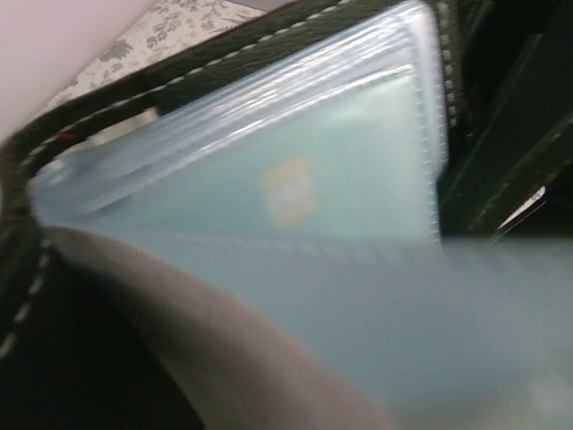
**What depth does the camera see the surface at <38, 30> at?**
478 mm

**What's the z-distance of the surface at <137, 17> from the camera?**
637 mm

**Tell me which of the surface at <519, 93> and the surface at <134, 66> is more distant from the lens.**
the surface at <134, 66>

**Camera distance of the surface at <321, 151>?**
65 mm

